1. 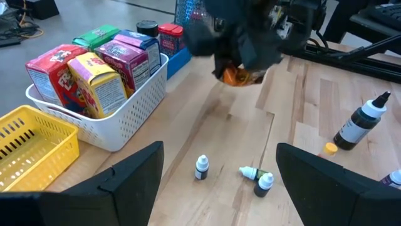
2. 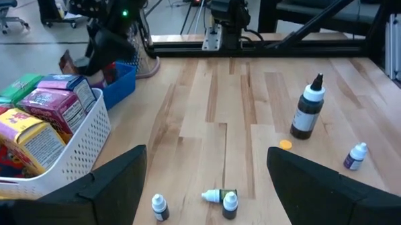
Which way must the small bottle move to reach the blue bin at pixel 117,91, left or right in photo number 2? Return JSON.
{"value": "left"}
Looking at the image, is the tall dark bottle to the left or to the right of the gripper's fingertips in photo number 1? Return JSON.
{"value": "right"}
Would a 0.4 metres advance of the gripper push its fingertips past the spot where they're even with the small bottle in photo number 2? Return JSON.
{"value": true}
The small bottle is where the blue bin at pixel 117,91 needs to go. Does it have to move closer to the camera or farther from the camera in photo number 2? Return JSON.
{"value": "closer"}
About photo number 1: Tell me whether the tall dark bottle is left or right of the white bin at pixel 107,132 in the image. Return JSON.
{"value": "right"}
